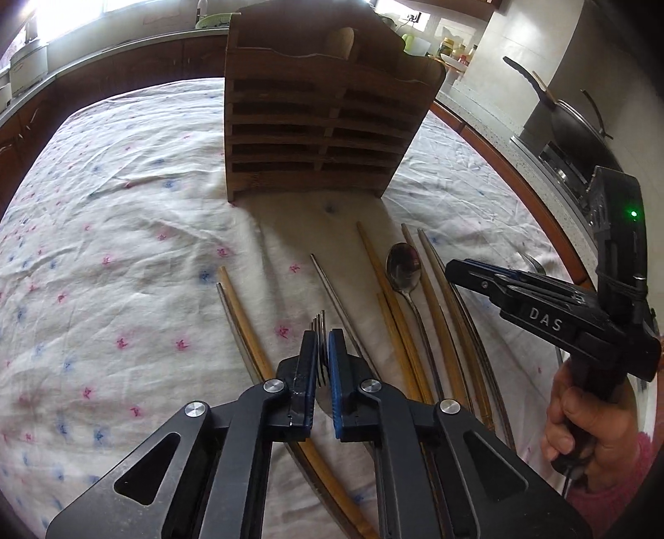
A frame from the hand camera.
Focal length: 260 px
(1) If I'm looking through this camera, how far away is the point at (264,146)? [inches]
Solution: 6.2 inches.
(2) How far apart are the point at (496,399) and the point at (482,264) in real space, point to point? [inches]
Solution: 4.2 inches.
(3) Work out how much farther the point at (447,137) lies from the camera than the point at (496,399) does. [inches]
Solution: 10.2 inches.
(4) How far is the point at (480,227) from where the picture was taken? [inches]
Solution: 9.9 inches.
(5) Give the 3D distance separating the point at (447,137) and the point at (132,282). [inches]
Solution: 20.8 inches.
